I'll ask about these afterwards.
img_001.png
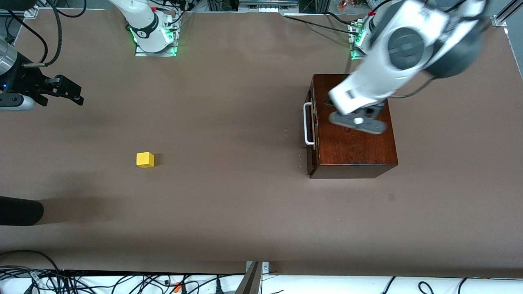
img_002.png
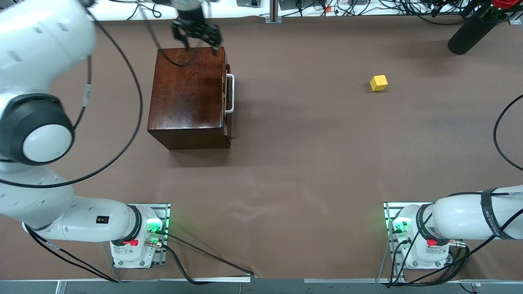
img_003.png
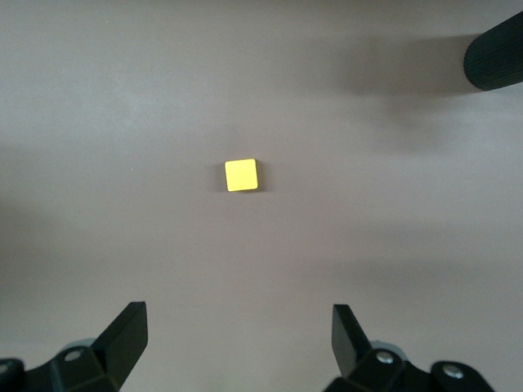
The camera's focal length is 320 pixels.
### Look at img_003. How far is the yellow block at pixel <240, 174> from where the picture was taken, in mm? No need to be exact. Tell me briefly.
523 mm from the camera.

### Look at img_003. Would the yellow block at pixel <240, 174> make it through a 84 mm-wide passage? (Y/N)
Y

